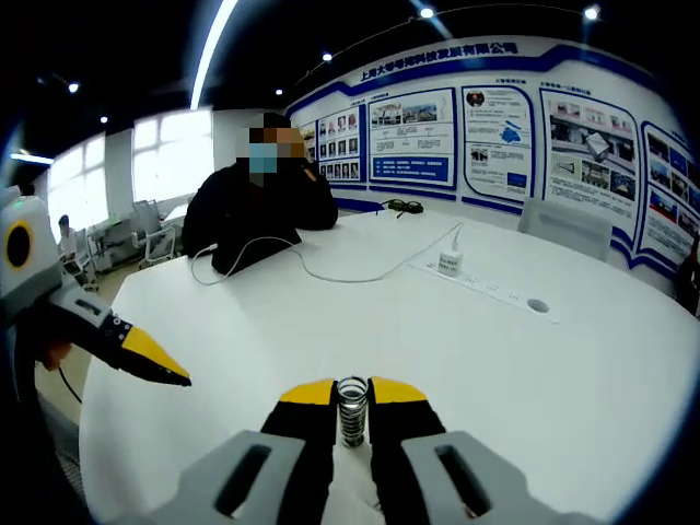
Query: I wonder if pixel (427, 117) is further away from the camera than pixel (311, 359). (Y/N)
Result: Y
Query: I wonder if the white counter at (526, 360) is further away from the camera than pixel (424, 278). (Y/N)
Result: N
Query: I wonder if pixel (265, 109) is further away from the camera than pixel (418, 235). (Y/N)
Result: Y
